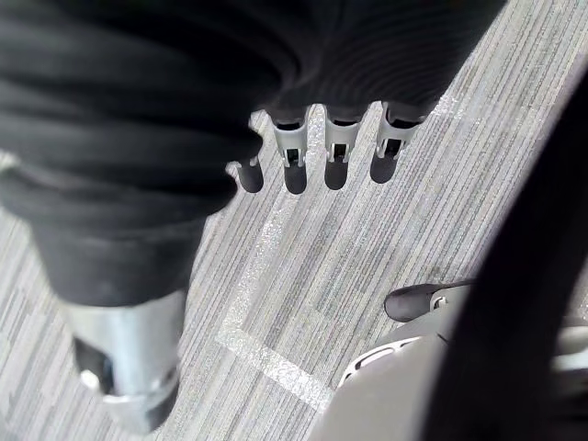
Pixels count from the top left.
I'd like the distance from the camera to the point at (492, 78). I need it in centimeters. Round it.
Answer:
53
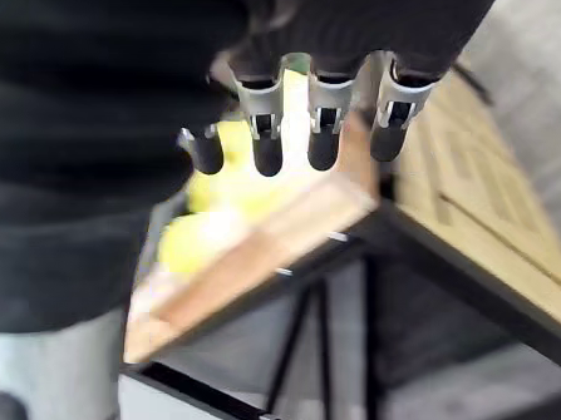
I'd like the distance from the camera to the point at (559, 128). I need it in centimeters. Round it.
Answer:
91
